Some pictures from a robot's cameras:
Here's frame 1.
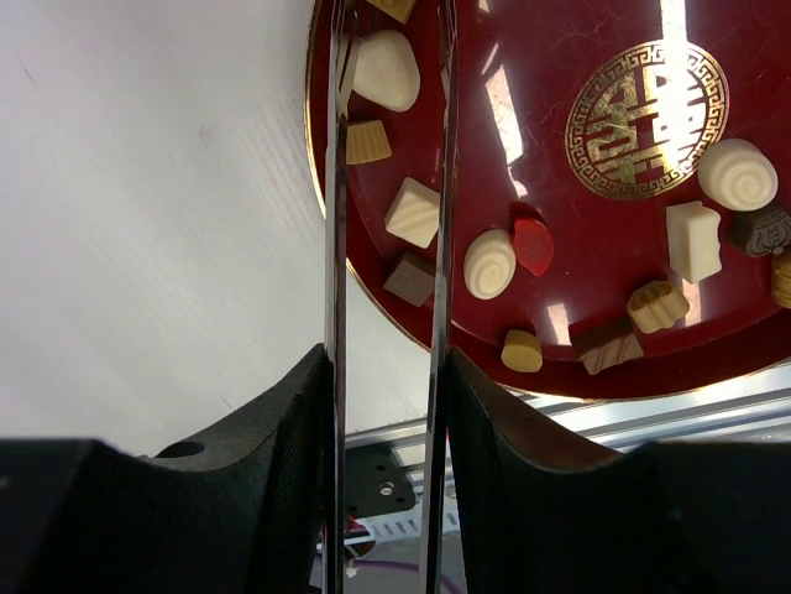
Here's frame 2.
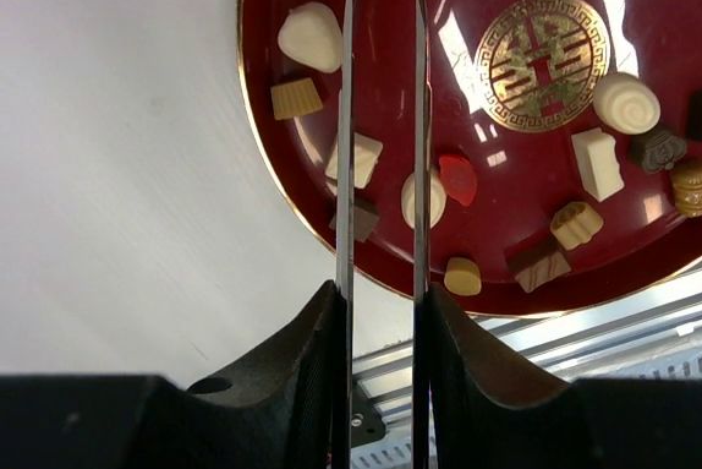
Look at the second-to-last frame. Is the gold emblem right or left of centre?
right
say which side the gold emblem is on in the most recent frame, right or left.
right
